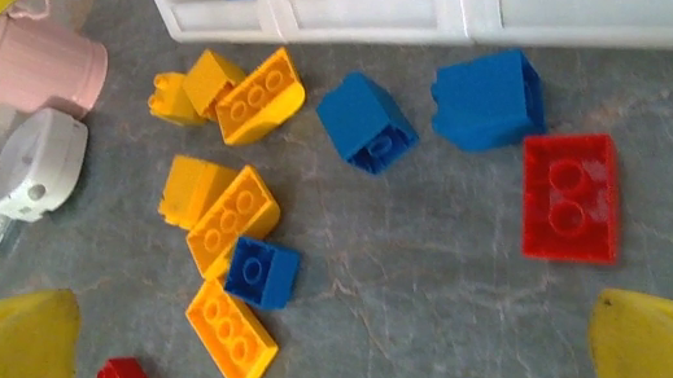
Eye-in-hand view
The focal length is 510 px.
> In which direction and by how much should the end effector translate sideways to align with the red brick at (571, 196)?
(1) 9.1 centimetres to the right
(2) 9.1 centimetres to the left
1
> How much more forward travel do the fingers need to be level with the small blue brick at (261, 271)?
(1) 6.8 centimetres
(2) 9.8 centimetres
(3) 14.1 centimetres
3
> Estimate the distance from the camera to the red brick at (571, 196).
(1) 42.5 centimetres
(2) 19.4 centimetres
(3) 8.9 centimetres
2
> The small blue brick at (261, 271): left or right of the hand?
(1) left
(2) right
1
